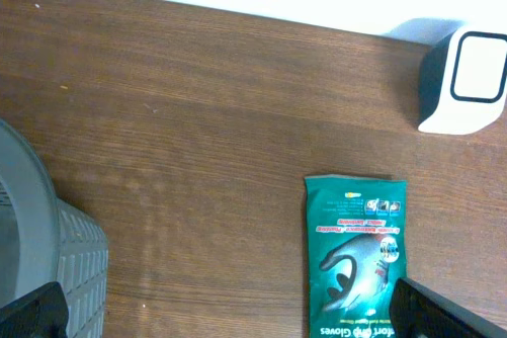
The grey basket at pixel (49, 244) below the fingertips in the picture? No.
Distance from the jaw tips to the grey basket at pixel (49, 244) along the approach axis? 4.9 centimetres.
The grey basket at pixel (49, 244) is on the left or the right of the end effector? Left.
